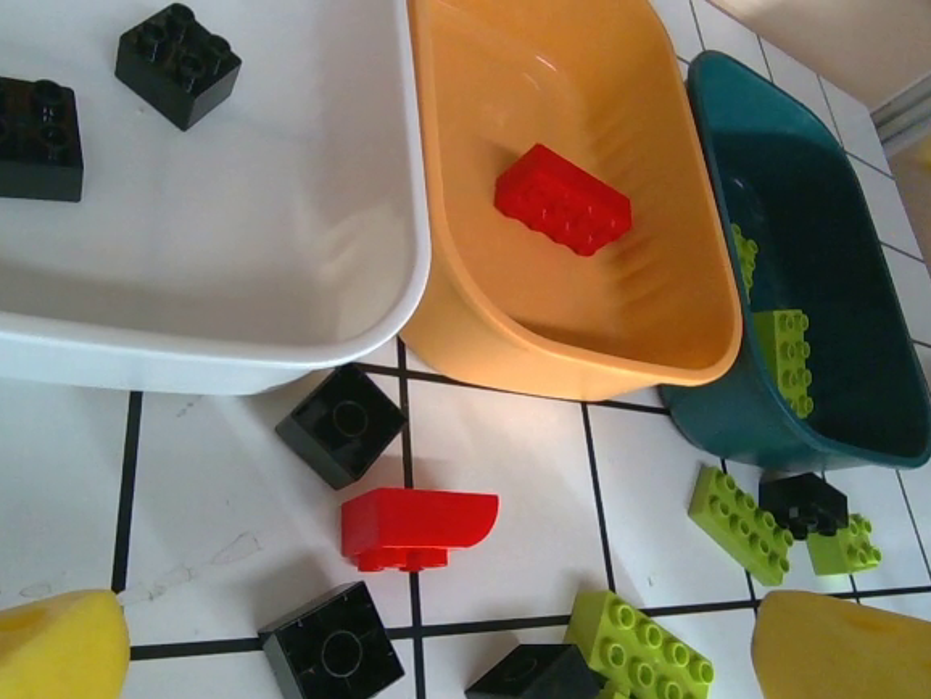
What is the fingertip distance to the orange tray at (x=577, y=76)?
approx. 370 millimetres
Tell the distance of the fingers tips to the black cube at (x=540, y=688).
approx. 138 millimetres
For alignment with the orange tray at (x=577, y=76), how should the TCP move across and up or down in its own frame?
right: 85 millimetres and up: 72 millimetres
